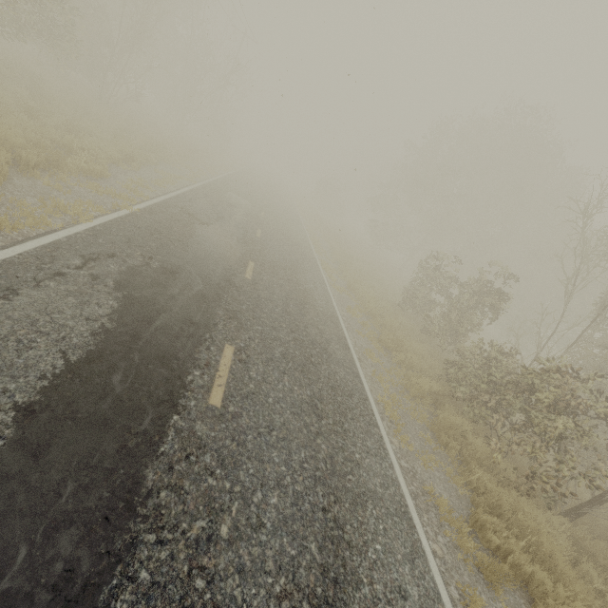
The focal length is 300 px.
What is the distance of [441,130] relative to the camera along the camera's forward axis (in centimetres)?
3106

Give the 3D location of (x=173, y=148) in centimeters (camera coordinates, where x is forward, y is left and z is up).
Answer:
(1945, 836, 994)

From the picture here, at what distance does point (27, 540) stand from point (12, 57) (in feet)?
69.5

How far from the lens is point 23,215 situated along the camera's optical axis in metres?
5.80

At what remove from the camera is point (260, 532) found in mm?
3217

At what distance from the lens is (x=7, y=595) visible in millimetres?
2004

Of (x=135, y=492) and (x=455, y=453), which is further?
(x=455, y=453)

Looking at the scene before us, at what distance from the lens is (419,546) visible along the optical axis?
4387 mm

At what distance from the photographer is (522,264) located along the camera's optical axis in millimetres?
33125

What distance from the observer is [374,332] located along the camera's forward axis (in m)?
12.0

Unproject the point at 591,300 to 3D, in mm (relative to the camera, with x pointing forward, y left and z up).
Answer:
(24906, -23544, 272)

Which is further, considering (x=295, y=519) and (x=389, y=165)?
(x=389, y=165)

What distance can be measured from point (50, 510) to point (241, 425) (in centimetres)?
214

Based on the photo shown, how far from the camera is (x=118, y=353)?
409cm

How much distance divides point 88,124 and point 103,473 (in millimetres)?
14573

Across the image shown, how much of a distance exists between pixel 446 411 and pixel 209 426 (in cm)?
724

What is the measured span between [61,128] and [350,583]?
1499 cm

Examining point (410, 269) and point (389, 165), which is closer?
point (410, 269)

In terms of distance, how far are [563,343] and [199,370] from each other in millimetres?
34363

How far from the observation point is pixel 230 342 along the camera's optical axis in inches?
224

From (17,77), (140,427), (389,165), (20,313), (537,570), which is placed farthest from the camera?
(389,165)

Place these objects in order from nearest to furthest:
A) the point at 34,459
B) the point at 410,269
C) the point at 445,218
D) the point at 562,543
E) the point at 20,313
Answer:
the point at 34,459 < the point at 20,313 < the point at 562,543 < the point at 445,218 < the point at 410,269

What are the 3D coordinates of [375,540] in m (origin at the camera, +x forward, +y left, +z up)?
(4.00, -0.94, -3.11)
